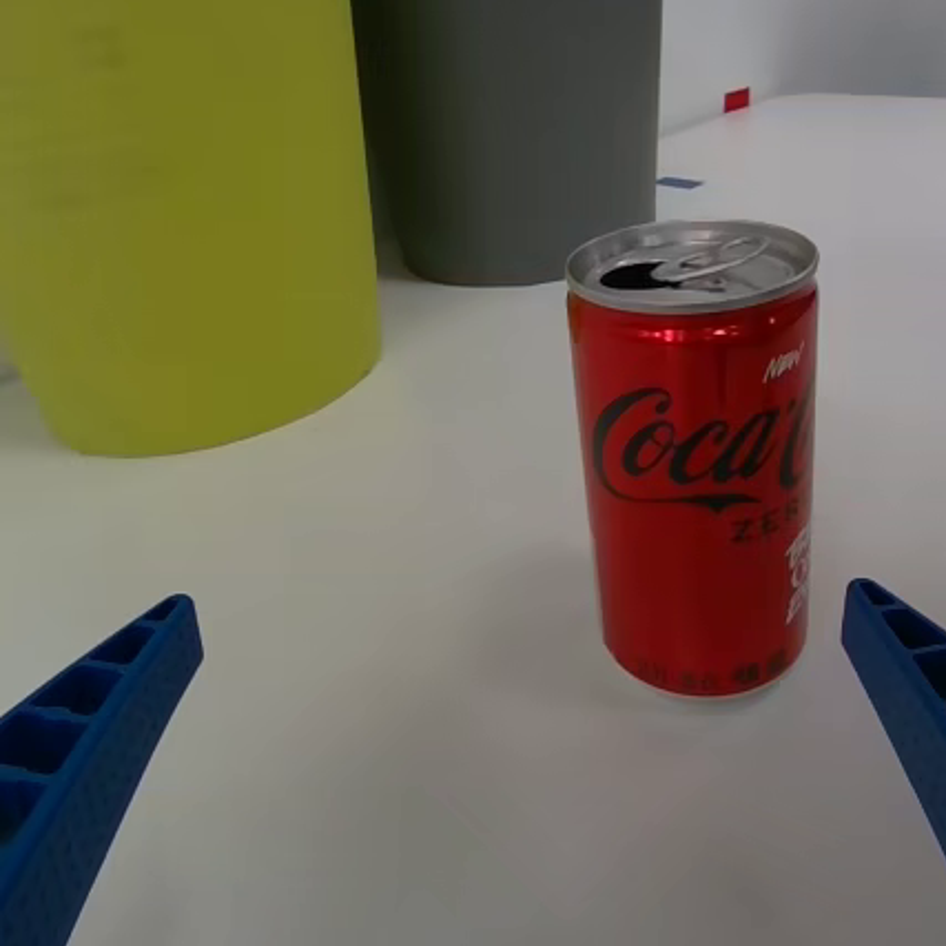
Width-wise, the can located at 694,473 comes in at 5 cm.
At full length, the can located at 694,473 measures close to 11 cm.
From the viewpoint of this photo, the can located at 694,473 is 17 cm away.
